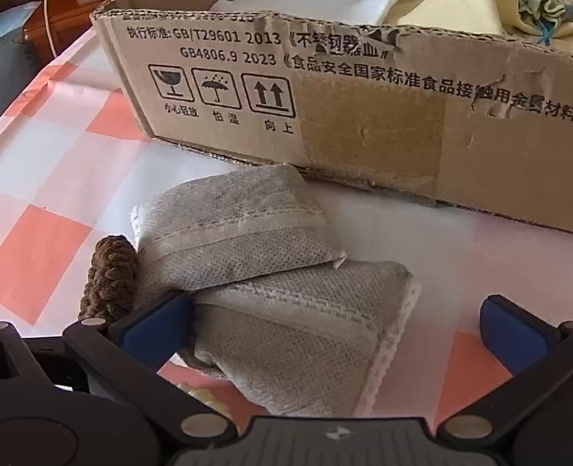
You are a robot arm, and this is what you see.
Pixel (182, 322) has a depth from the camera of 14 centimeters.
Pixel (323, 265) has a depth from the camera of 15 centimeters.
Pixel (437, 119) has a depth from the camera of 14 centimeters.
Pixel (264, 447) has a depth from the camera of 5 centimeters.
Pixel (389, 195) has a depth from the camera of 18 centimeters.
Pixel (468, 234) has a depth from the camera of 17 centimeters.
